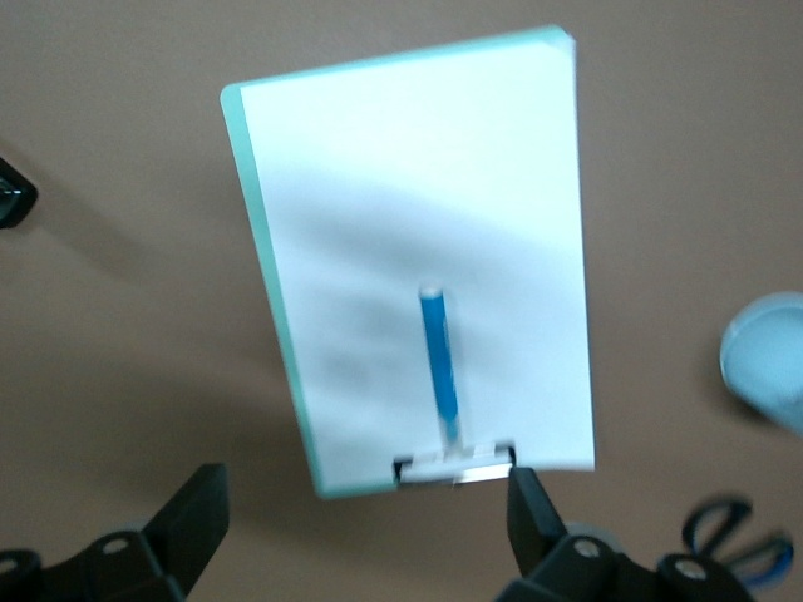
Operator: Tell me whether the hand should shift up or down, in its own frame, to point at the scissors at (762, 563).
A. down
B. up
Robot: A
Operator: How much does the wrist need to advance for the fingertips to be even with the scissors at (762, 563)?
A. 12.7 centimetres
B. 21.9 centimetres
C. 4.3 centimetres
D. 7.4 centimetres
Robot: B
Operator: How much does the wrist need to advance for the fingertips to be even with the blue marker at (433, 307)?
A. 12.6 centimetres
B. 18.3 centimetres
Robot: B
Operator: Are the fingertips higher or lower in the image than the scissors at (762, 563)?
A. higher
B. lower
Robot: A
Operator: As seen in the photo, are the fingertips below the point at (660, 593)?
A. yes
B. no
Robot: B
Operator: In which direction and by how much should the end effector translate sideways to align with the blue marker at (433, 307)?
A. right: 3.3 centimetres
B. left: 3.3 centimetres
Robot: A
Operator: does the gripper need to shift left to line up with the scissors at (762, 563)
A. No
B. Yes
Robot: A
